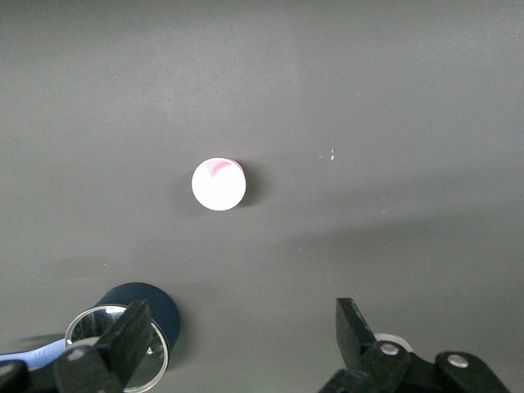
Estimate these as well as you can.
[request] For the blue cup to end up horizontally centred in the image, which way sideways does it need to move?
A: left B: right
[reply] B
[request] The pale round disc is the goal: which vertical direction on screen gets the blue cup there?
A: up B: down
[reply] A
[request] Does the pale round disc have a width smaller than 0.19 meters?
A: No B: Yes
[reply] B
